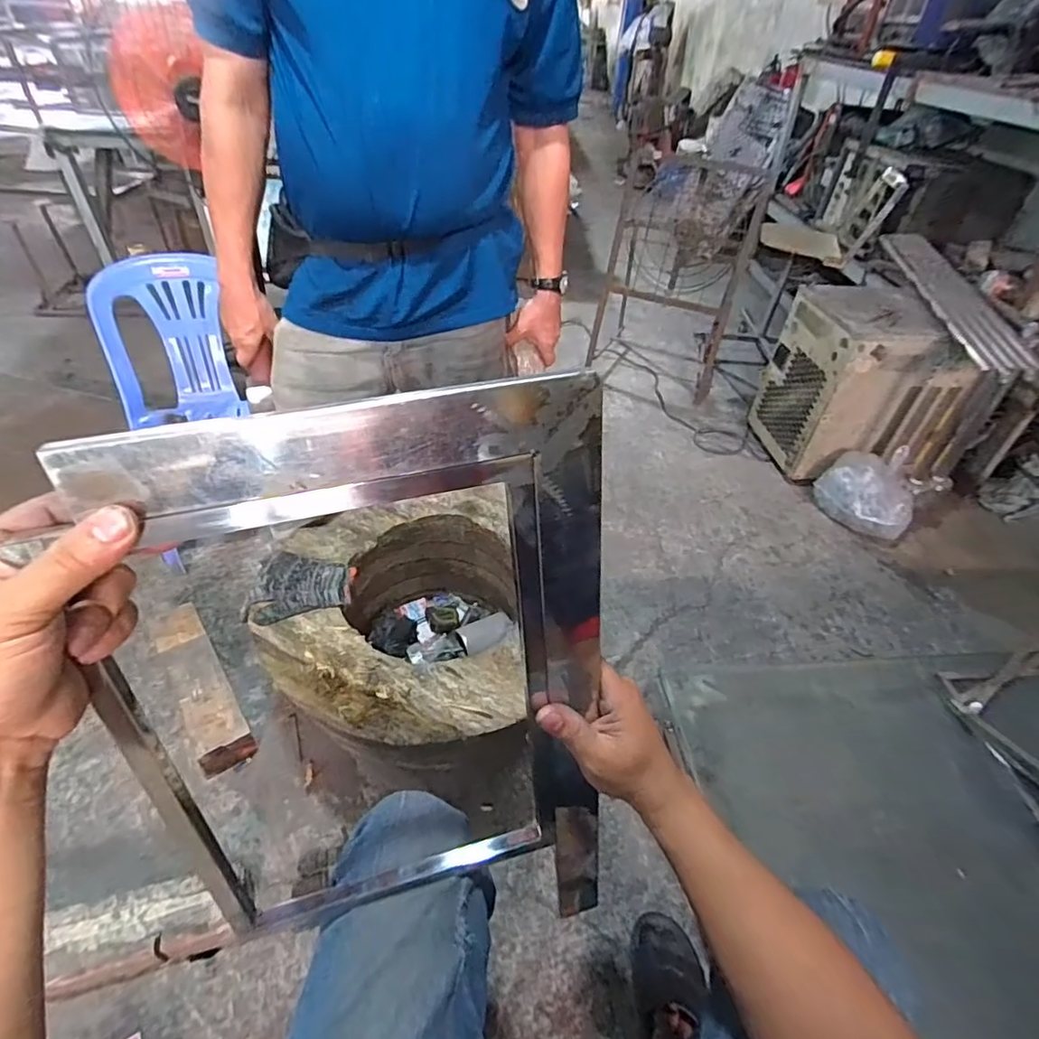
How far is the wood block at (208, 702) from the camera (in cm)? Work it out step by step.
Opposite edges: (164, 614), (232, 768)
Actual span ≈ 33.7 cm
Span in pixels = sqrt((232 - 164)^2 + (768 - 614)^2) = 168 px
Focal length ≈ 560 px
Depth = focal length * actual span / span in pixels = 560 * 33.7 / 168 = 112.3 cm
